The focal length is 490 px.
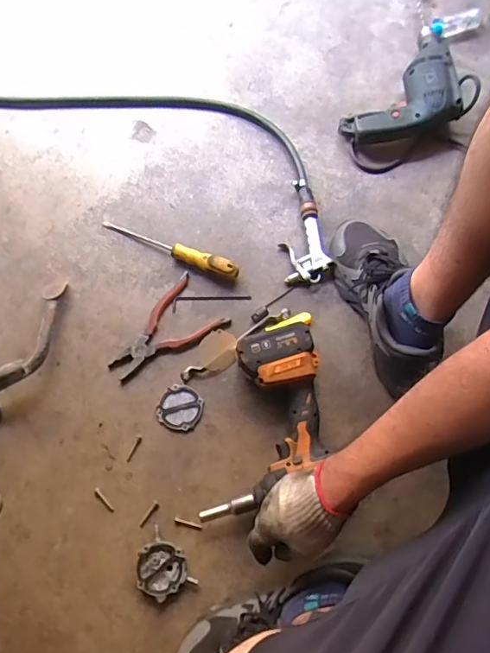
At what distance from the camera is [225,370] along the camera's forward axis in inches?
29.27

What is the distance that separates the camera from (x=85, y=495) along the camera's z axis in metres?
0.700

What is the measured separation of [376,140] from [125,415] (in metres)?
0.628

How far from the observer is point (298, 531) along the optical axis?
1.659 feet

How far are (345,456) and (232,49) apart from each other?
84.9 cm

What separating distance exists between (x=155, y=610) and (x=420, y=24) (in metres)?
1.200

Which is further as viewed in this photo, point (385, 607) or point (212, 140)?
point (212, 140)

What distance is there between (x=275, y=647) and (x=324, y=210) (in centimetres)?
69.5

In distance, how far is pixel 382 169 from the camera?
87.4 cm

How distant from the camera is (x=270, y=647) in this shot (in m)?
0.296

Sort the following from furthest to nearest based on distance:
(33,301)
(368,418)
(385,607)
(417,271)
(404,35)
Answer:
(404,35)
(33,301)
(368,418)
(417,271)
(385,607)

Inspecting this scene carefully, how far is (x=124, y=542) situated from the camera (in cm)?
67.5

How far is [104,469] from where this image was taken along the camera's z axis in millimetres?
708

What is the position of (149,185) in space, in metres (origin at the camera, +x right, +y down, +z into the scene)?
(-0.169, -0.252, 0.874)

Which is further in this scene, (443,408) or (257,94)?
(257,94)

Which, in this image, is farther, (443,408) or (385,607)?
(443,408)

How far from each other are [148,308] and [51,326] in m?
0.149

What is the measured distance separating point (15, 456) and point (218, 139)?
641mm

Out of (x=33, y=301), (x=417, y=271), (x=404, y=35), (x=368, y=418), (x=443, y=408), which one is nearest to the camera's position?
(x=443, y=408)

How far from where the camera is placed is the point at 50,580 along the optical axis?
664 millimetres

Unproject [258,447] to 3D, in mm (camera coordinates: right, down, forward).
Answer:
(21, 178, 710)

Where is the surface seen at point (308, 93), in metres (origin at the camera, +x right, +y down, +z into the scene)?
(0.124, -0.450, 0.948)

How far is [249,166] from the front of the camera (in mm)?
886
